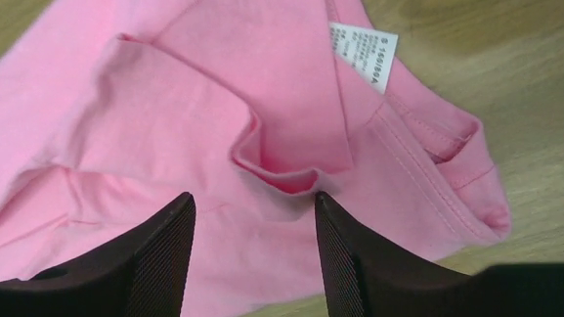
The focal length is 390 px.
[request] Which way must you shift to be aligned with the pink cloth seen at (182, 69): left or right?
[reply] left
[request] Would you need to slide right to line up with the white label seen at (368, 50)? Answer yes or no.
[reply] Yes
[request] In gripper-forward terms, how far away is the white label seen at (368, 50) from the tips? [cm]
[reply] Roughly 8.3cm.
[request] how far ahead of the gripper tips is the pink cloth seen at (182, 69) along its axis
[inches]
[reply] Approximately 3.7in.
